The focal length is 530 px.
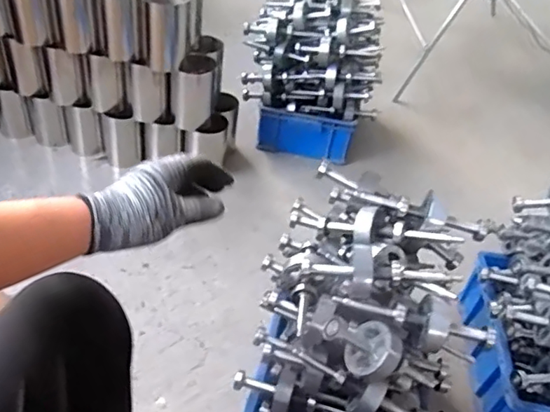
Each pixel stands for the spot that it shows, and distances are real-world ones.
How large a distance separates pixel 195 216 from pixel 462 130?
1.631 meters

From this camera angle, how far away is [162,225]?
0.493 metres

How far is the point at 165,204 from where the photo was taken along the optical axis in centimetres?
49.3

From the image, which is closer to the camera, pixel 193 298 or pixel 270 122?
pixel 193 298

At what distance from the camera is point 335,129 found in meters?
1.639

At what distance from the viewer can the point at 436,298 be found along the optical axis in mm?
738

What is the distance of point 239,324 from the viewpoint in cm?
115.4

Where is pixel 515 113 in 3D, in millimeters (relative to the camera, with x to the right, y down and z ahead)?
(841, -316, 2056)

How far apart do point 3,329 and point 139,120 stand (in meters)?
1.076

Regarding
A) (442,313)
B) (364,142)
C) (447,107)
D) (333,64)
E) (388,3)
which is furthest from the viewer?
(388,3)

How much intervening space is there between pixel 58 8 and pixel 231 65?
3.141ft

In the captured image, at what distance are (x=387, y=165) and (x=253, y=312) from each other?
0.728m

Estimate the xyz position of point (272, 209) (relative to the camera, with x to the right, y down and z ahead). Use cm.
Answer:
(-1.3, 1.1, 144.2)

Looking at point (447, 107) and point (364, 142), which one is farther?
point (447, 107)

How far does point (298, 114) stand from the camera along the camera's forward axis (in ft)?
5.360

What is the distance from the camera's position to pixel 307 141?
5.464 feet

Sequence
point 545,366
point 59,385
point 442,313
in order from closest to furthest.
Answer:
point 59,385 → point 442,313 → point 545,366

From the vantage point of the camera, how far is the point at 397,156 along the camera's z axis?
174.0 centimetres

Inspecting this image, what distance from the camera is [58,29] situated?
1351mm

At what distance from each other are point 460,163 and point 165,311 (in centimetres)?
107.2

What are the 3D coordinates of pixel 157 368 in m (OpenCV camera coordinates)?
(-0.244, 0.335, 1.053)

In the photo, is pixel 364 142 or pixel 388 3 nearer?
pixel 364 142

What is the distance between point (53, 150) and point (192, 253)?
0.601 metres
